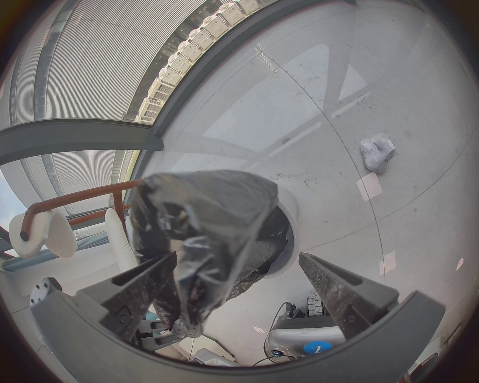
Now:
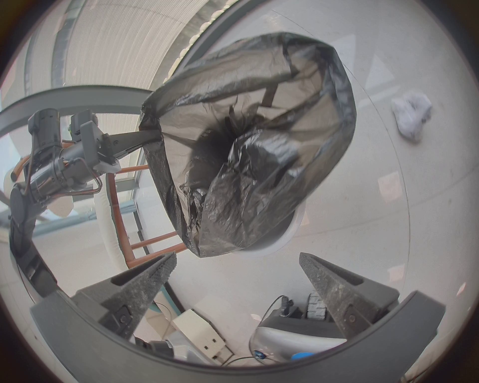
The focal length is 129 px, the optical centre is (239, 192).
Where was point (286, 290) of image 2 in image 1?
[288, 298]
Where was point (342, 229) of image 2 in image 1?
[325, 244]
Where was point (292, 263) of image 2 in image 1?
[290, 274]
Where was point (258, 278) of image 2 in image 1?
[262, 292]
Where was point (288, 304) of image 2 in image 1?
[291, 308]
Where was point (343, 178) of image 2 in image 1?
[322, 207]
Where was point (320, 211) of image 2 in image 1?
[307, 233]
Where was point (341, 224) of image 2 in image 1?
[324, 241]
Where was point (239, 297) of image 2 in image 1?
[246, 311]
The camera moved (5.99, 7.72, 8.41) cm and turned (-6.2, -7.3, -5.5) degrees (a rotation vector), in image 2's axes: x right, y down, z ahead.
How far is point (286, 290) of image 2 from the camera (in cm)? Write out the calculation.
Match in image 1: (288, 298)
Lens distortion: too large to triangulate
Depth ≈ 42.4 cm
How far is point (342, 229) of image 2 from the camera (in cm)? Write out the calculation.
Match in image 1: (325, 244)
Lens distortion: too large to triangulate
Depth ≈ 29.1 cm
